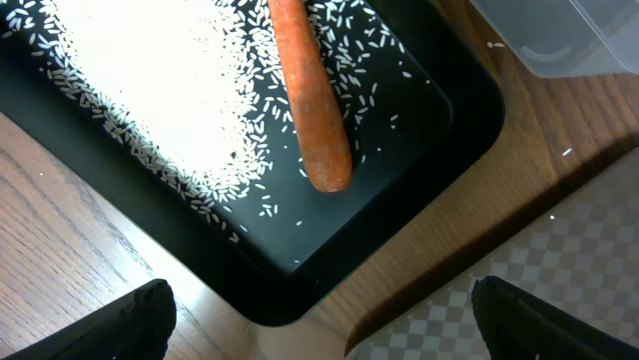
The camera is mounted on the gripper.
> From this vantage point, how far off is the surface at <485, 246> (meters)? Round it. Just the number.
0.23
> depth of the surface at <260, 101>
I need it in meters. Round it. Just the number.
0.20
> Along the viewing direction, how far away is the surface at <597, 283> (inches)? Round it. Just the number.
9
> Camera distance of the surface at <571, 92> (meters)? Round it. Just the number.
0.21
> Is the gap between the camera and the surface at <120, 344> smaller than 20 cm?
yes
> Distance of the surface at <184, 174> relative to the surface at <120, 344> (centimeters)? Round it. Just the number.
14
